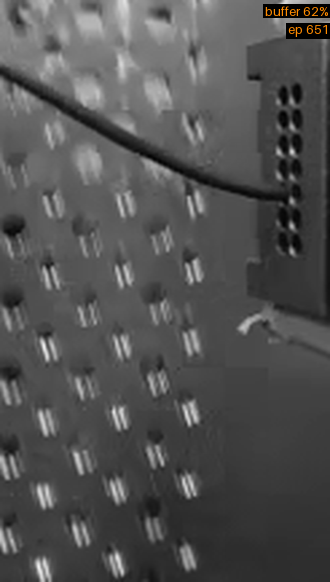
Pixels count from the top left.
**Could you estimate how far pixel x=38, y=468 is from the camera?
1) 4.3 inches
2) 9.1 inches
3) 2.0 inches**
2) 9.1 inches

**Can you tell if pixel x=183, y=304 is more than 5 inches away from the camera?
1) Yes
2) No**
1) Yes

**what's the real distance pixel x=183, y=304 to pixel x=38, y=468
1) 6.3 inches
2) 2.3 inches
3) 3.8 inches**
2) 2.3 inches

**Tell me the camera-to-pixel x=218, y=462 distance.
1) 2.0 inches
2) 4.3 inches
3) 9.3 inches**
3) 9.3 inches

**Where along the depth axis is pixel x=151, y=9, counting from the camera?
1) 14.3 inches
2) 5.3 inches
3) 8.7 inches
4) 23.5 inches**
3) 8.7 inches

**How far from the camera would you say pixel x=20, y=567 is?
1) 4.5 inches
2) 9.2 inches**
2) 9.2 inches

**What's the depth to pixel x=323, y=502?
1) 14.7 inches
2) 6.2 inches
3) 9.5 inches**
3) 9.5 inches

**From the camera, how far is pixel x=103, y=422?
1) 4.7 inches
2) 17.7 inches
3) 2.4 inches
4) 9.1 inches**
4) 9.1 inches

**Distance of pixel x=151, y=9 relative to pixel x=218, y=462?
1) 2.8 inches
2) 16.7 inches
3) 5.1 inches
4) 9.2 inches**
3) 5.1 inches

